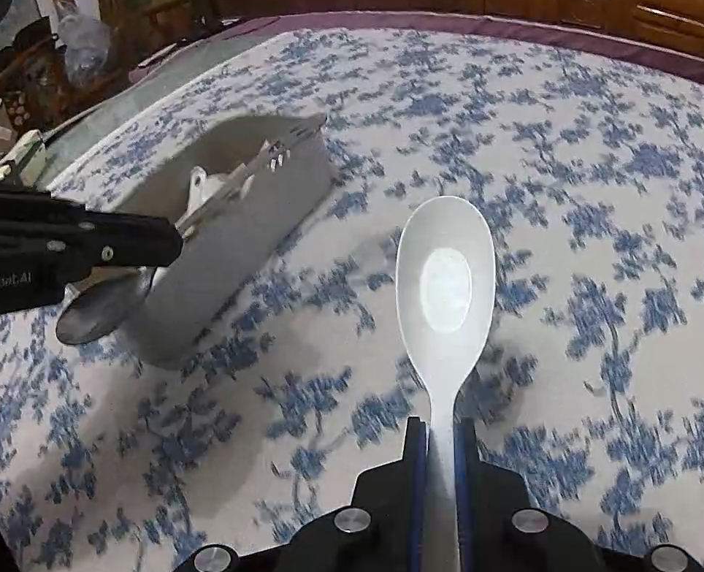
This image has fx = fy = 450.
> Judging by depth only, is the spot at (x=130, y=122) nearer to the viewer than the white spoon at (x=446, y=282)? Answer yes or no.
no
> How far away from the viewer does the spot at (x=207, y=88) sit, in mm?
650 millimetres.
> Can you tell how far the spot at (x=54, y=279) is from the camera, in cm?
Close to 11.7 centimetres.
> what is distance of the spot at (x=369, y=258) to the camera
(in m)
Depth: 0.293 metres.
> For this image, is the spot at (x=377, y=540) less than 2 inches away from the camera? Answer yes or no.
no
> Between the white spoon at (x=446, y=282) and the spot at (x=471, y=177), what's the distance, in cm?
Best guess: 21.6 centimetres.
